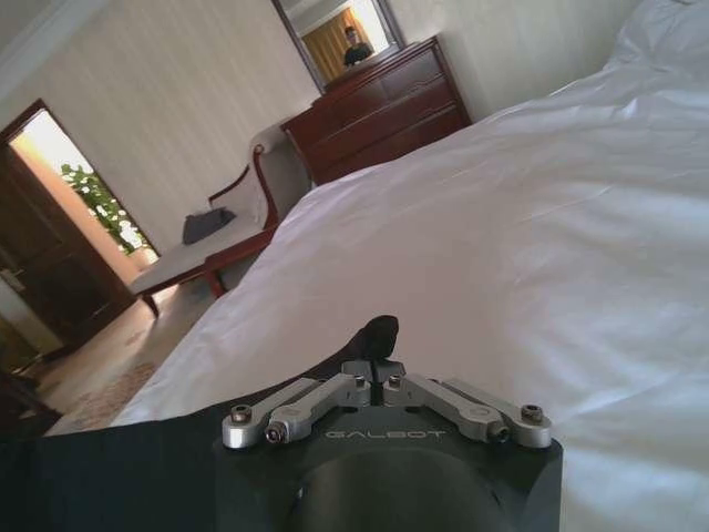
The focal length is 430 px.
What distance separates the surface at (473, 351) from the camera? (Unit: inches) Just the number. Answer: 18.1
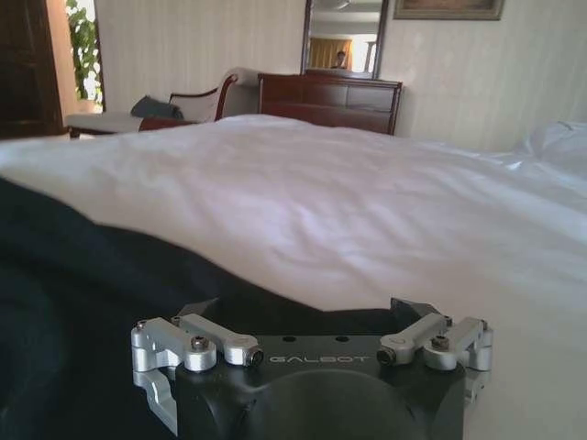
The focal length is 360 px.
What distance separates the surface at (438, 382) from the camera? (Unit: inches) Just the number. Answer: 4.4
